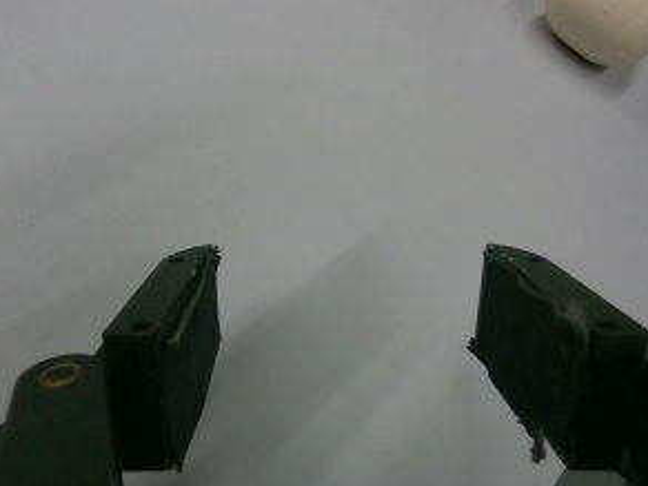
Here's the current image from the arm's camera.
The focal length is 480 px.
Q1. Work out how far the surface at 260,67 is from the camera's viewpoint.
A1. 17 cm

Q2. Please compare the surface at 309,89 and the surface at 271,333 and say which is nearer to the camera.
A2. The surface at 271,333

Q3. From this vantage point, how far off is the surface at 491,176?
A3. 18 cm

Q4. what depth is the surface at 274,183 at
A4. 15 cm

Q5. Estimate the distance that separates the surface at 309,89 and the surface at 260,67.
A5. 2 cm

